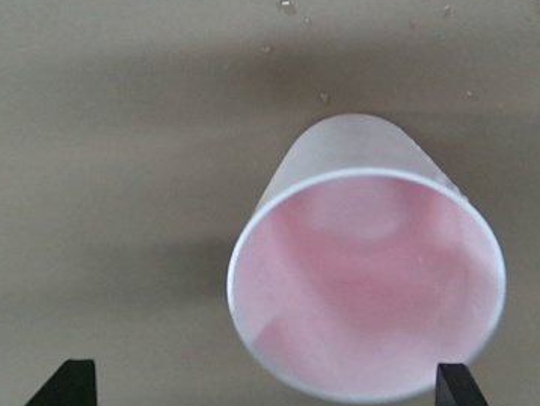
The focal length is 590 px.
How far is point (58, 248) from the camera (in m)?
0.25
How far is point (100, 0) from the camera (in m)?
0.21
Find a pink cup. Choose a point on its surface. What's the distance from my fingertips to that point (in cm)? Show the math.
Where the fingertips would meet: at (268, 377), depth ≈ 16.4 cm
Pink cup: at (346, 323), depth ≈ 19.2 cm
Ahead = object depth − fingertip depth = 19.2 − 16.4 = 2.8 cm
Right of the fingertips ≈ 2.4 cm
Down from the fingertips ≈ -0.7 cm
Total distance = √(ahead² + right² + down²) = √(2.8² + 2.4² + (-0.7)²) = 3.8 cm
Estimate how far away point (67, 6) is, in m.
0.21
